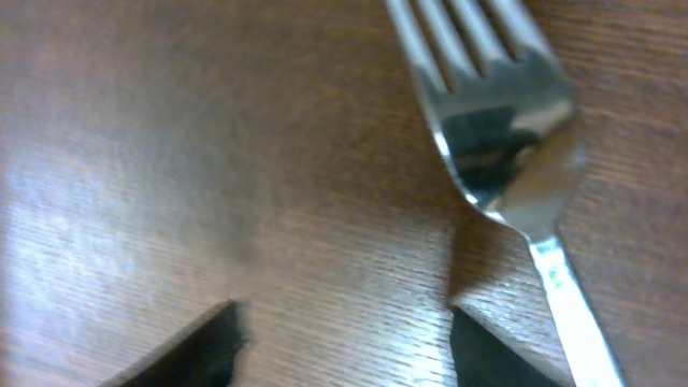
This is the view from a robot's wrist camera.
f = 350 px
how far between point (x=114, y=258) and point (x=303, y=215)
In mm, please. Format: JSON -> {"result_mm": 73}
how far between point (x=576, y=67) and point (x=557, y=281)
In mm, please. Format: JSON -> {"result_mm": 55}
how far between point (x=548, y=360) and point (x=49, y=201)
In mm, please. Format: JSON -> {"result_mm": 171}
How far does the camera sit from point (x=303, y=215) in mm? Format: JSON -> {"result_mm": 104}
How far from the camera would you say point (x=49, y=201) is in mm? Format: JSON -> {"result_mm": 121}
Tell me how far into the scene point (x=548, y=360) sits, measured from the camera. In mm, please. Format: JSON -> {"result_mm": 102}
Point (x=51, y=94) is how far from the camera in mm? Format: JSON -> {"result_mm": 109}
